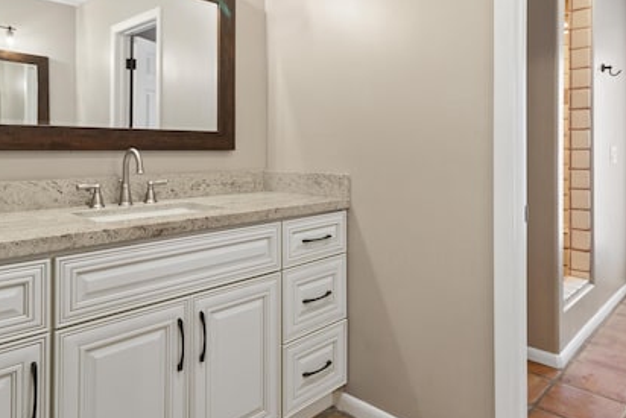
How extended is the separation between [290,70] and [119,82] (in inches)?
30.7

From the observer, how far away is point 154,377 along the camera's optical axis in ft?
4.55

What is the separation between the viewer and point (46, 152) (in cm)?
167

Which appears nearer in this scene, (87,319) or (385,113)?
(87,319)

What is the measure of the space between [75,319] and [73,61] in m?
1.02

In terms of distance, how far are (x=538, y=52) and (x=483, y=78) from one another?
1.03 meters

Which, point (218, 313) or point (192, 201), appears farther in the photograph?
point (192, 201)

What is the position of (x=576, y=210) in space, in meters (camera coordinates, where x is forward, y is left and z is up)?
(2.79, -1.66, 0.00)

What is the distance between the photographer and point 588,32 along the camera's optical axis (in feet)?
8.50

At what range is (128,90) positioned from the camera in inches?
72.7

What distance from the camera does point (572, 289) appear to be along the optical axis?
2.60 metres

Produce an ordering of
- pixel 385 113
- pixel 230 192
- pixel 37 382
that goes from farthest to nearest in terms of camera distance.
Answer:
pixel 230 192, pixel 385 113, pixel 37 382

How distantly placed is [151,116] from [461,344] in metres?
1.54

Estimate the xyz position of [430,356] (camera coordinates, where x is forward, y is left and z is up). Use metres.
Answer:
(1.77, -0.45, -0.55)

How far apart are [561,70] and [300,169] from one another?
144 cm

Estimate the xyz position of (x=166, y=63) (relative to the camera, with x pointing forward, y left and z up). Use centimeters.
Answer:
(196, 65, 65)

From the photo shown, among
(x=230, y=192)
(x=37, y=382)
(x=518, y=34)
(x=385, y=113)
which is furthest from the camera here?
(x=230, y=192)

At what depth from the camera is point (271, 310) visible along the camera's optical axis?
1.70 m

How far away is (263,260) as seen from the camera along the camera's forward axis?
1.66 metres

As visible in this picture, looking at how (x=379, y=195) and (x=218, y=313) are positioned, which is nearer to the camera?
(x=218, y=313)

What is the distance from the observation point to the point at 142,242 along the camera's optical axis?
1.32 meters

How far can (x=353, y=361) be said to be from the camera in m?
2.03

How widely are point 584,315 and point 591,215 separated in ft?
1.97
